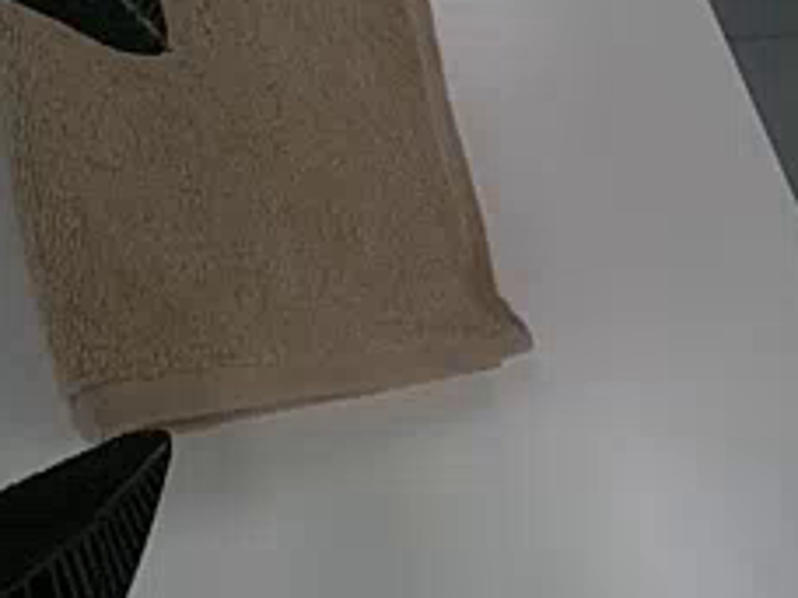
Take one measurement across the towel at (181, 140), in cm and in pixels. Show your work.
True size: about 16.4 cm
Edge pixels: (14, 177), (442, 85)
Apparent size = sqrt((442 - 14)^2 + (177 - 85)^2) = 438 px
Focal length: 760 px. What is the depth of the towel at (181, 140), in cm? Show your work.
Depth = focal length * true size / apparent size = 760 * 16.4 / 438 = 28.5 cm
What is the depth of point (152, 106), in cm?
26.8
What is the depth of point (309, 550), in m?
0.25
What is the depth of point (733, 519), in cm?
33.2
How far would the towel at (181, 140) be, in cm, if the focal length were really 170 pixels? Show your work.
Depth = focal length * true size / apparent size = 170 * 16.4 / 438 = 6.4 cm
